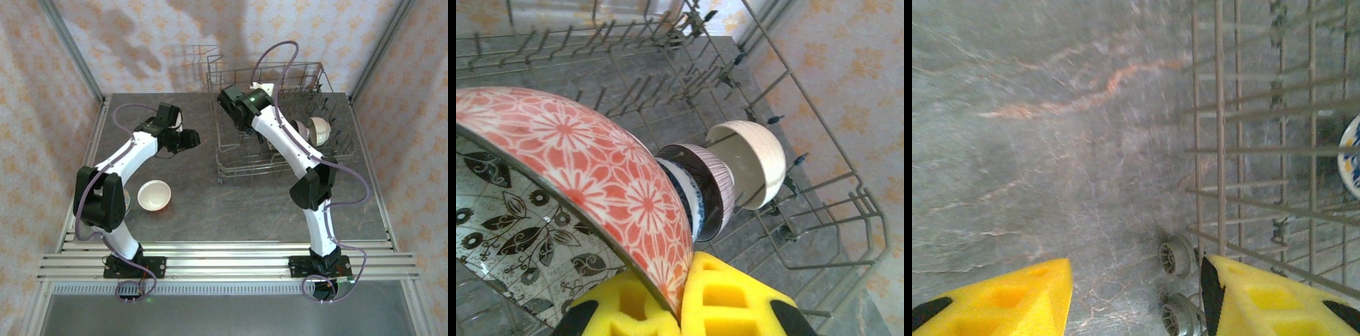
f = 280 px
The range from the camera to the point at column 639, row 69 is 18 inches.
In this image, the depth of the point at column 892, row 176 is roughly 18 inches.
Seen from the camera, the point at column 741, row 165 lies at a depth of 13 inches.
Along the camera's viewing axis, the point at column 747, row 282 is 3 inches out.
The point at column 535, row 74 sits 15 inches from the camera.
